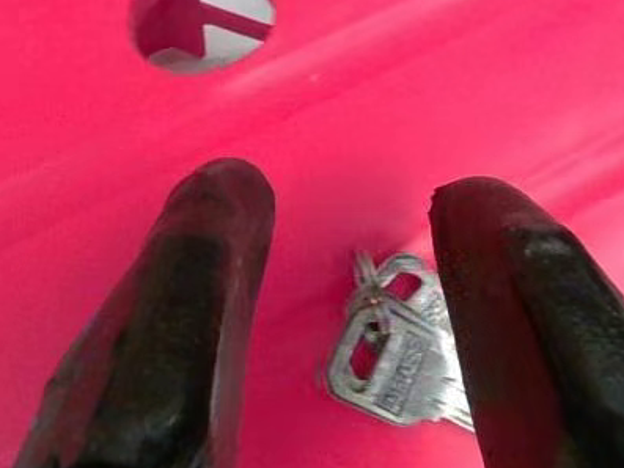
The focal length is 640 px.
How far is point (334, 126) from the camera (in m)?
0.124
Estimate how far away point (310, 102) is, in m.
0.124
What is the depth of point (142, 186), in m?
0.120
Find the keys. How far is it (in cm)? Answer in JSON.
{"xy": [398, 352], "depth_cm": 10.8}
